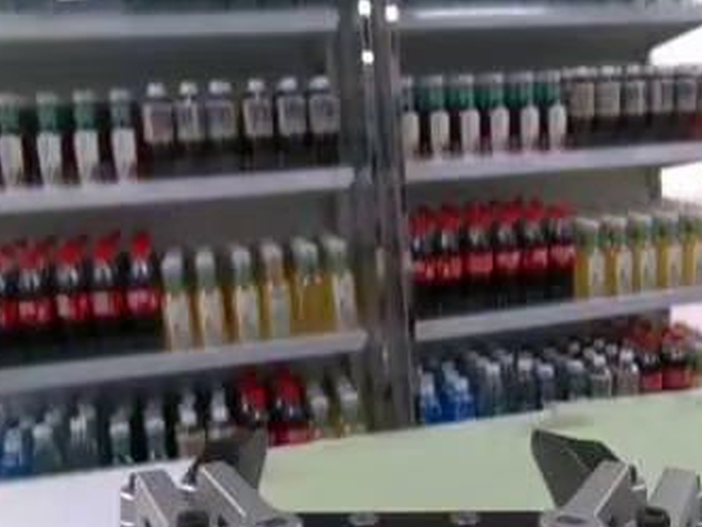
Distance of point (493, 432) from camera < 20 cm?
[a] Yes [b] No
[b] No
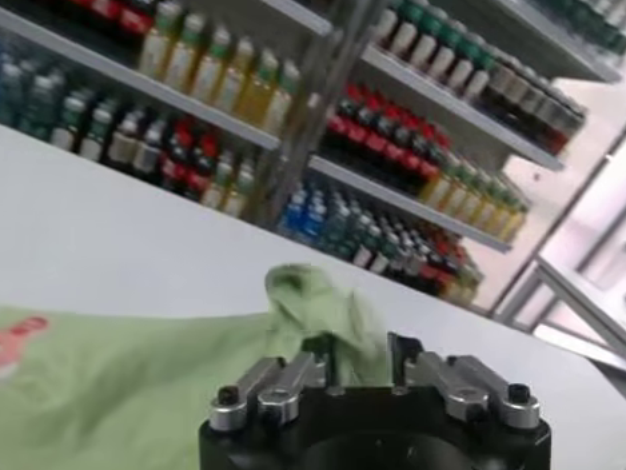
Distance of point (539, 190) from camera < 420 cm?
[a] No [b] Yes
[b] Yes
